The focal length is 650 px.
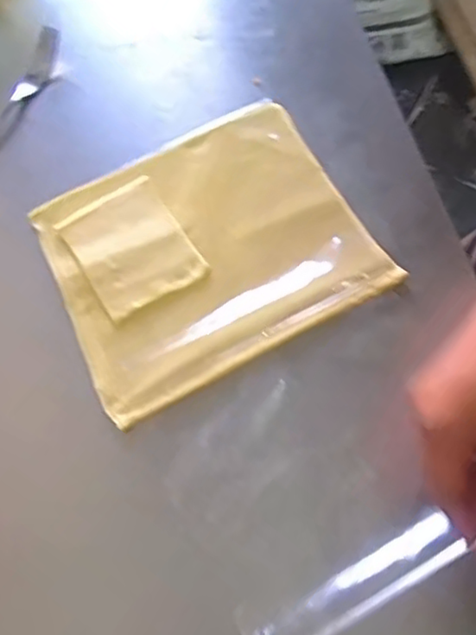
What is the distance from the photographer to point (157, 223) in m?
0.520

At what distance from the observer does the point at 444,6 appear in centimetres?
150.8

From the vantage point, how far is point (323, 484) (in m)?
0.449

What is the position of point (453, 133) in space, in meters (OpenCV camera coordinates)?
(0.532, -0.453, 1.588)

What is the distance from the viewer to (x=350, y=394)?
473 millimetres

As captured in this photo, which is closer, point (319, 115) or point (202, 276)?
point (202, 276)

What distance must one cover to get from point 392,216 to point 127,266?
0.213 metres

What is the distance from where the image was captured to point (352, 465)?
45.6cm

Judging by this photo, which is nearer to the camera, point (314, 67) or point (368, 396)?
point (368, 396)

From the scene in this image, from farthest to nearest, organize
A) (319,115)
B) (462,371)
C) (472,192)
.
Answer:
(472,192)
(319,115)
(462,371)

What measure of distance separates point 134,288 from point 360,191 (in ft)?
0.653

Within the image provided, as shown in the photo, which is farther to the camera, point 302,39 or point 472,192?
point 472,192

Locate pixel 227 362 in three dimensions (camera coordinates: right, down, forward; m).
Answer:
(-0.008, 0.033, 0.480)

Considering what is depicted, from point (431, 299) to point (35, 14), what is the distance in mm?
487

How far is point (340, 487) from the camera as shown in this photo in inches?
17.66

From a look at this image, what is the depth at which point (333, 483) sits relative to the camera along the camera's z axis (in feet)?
1.475

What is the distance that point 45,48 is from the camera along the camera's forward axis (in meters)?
0.597

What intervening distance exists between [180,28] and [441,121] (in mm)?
940

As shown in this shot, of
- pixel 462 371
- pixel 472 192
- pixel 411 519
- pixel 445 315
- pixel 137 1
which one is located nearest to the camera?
pixel 462 371

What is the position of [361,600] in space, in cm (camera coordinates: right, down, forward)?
(8.1, 18.6, 42.4)

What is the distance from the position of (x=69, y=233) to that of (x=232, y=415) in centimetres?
19.8

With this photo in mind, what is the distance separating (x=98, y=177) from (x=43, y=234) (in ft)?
0.228

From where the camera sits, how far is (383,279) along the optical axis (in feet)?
1.624
